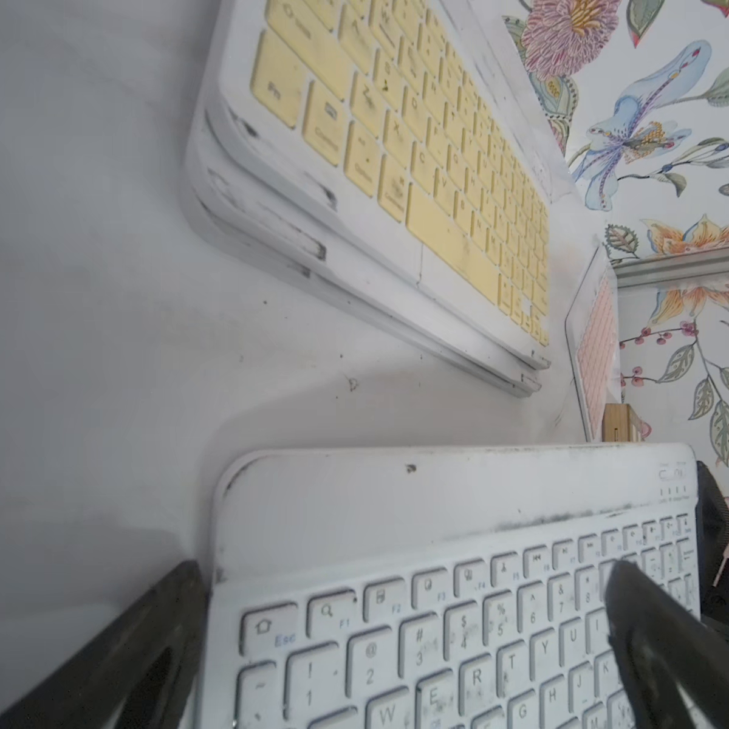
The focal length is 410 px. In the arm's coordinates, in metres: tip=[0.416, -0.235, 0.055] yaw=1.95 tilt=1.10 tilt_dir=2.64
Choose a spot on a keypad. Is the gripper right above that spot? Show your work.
Keypad: pixel (462, 506)
Where the gripper would land: (348, 570)
Offset right in the picture: about 0.035 m
Offset up in the picture: about 0.011 m
Picture right, in the arm's axes = (cos(yaw), sin(yaw)) = (cos(1.95), sin(1.95)) = (-0.370, 0.929)
Picture up, in the arm's axes = (-sin(yaw), cos(yaw)) = (-0.929, -0.370)
Move = offset right * picture right + offset up * picture up = 0.035 * (-0.370, 0.929) + 0.011 * (-0.929, -0.370) = (-0.023, 0.028) m
Target = tip + move = (0.416, -0.235) + (-0.023, 0.028) = (0.393, -0.207) m
Distance to move = sqrt((-0.023)^2 + 0.028^2) = 0.036 m
Lined up (within 0.02 m)? 0.036 >= 0.02, so no
